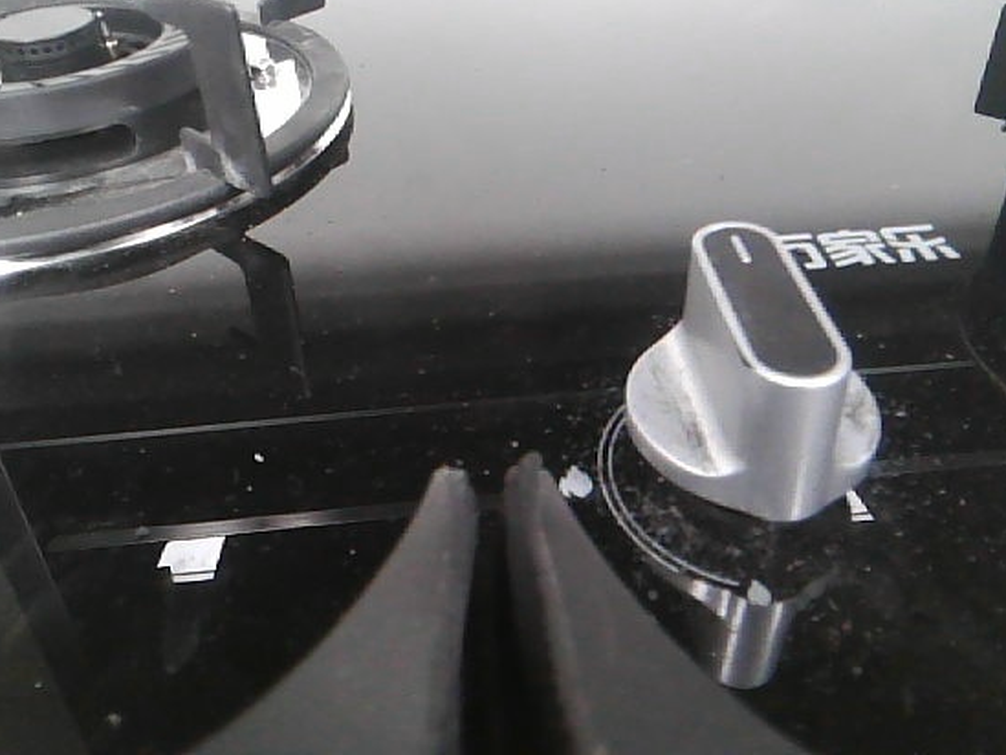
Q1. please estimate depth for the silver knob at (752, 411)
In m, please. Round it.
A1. Approximately 0.14 m.

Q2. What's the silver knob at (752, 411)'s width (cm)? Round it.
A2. 4 cm

